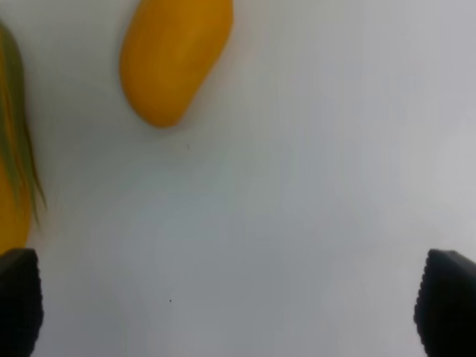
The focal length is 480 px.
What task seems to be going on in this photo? A gripper with its jaws open seems to be positioned over a table, perhaps to pick something up.
How far must the fingertips go to be at the mango located at [177, 38] in inches? A rough figure will do. 9 inches
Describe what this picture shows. It is a close view of a plain, pale surface with a rounded orange-yellow object near the top, a partly cut-off orange and green object on the left, and dark gripper tips at the lower left and right edges.
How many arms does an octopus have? Eight arms
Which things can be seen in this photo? A smooth orange-yellow oval object, an orange-yellow object with a long green part, a pale surface and two dark gripper tips are in view.
